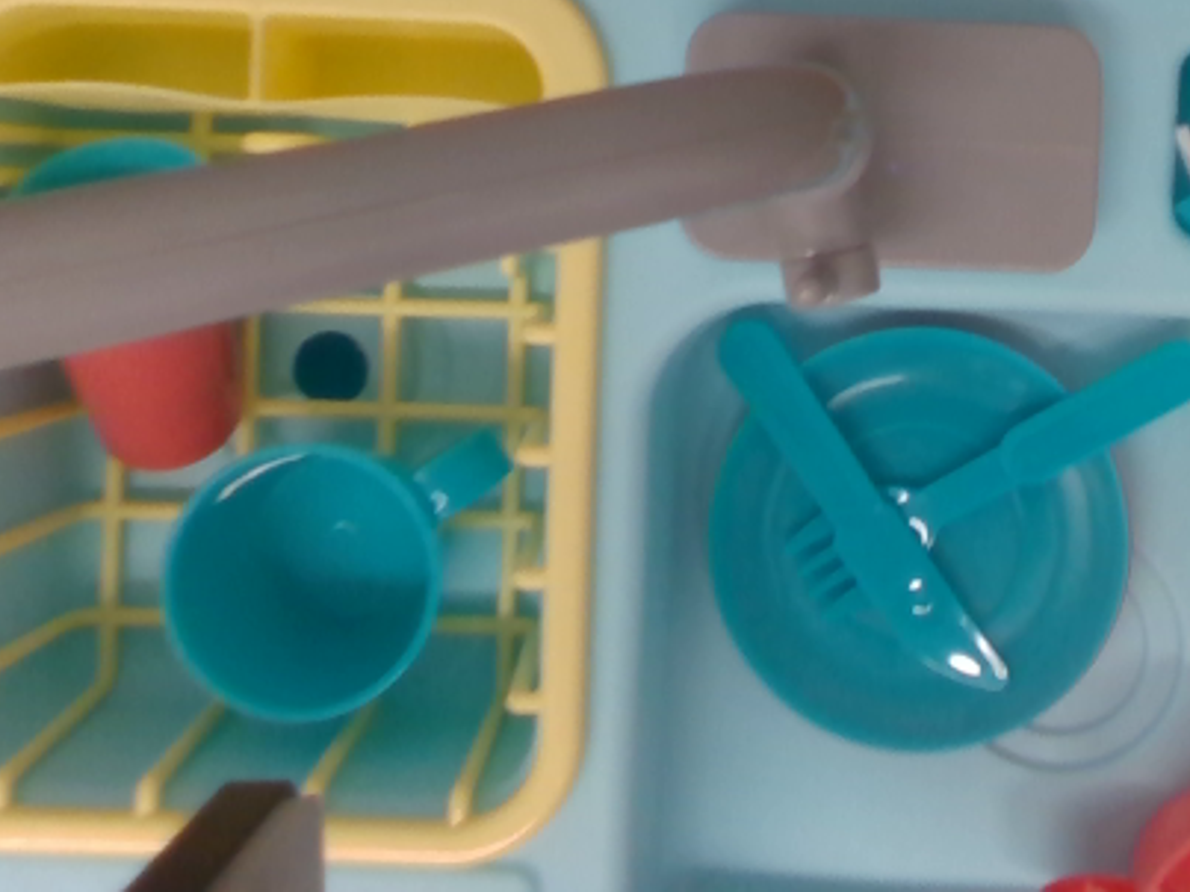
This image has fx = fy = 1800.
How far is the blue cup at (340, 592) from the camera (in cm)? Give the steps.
True span ≈ 5.7 cm
Edge pixels: (330, 447), (349, 709)
Apparent span = √((349 - 330)² + (709 - 447)²) = 263 px
Distance = focal length × true span / apparent span = 1800 × 5.7 / 263 = 39.0 cm
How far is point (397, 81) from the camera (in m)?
0.398
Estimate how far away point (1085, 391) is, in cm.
42.0
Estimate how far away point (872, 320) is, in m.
0.426
